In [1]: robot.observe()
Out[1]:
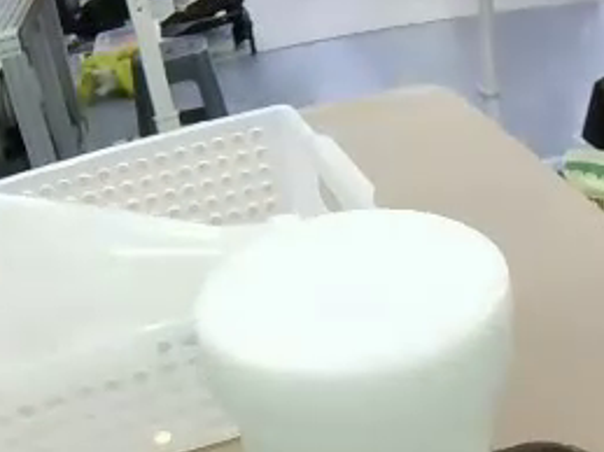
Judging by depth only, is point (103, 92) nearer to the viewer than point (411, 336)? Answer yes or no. no
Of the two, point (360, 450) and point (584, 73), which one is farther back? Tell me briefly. Point (584, 73), by depth.
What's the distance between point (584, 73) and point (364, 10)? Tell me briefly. About 1.5 m.
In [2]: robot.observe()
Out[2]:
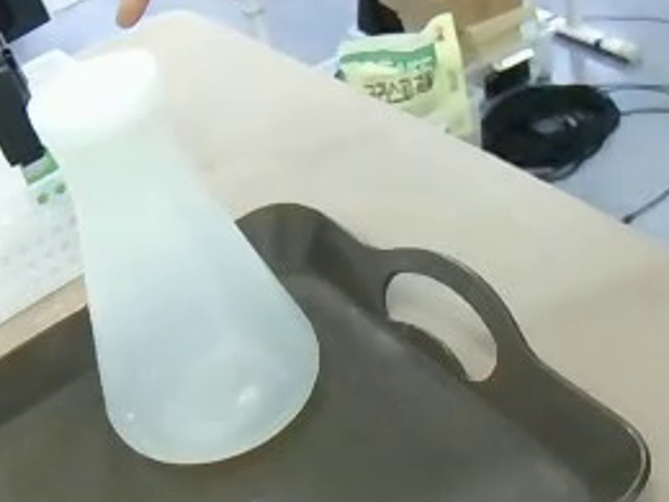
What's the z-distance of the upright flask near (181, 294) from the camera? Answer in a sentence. That's 0.4 m.
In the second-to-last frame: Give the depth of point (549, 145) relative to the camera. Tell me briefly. Looks like 2.7 m.
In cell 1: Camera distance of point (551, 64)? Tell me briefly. About 3.4 m.
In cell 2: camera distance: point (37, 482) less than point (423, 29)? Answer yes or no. yes
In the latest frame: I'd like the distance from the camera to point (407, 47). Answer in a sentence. That's 2.1 m.
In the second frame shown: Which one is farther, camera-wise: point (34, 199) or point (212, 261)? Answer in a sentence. Point (34, 199) lies farther out.
